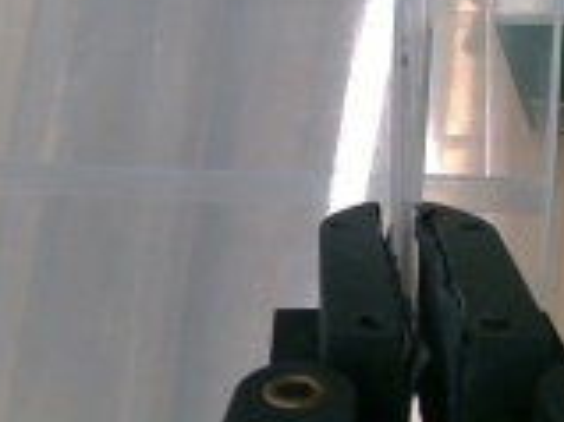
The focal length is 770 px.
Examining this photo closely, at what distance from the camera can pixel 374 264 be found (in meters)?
0.097

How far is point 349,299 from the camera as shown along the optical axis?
0.290ft

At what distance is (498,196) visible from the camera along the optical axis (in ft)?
0.889

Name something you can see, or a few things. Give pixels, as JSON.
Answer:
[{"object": "clear tray wall", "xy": [384, 65]}]

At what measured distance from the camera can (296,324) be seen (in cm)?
9.6

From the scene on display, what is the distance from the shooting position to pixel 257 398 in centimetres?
7.3

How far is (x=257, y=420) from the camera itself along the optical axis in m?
0.070

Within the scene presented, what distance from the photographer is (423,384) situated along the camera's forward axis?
92 millimetres

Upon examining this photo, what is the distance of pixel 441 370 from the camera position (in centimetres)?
8.7
